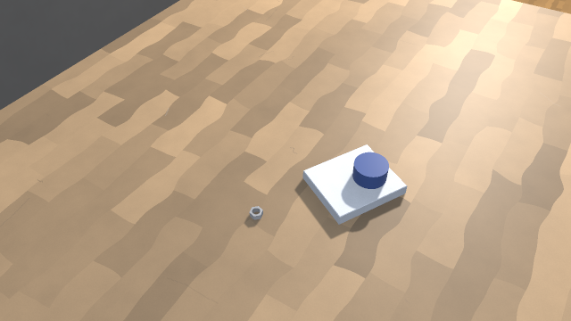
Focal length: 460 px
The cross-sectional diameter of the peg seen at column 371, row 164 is 2.9 cm.
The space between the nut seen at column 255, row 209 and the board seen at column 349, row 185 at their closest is 4.8 cm.
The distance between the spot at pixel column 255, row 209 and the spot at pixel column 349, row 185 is 8.0 cm.
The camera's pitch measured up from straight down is 44°.
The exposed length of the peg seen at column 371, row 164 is 1.5 cm.
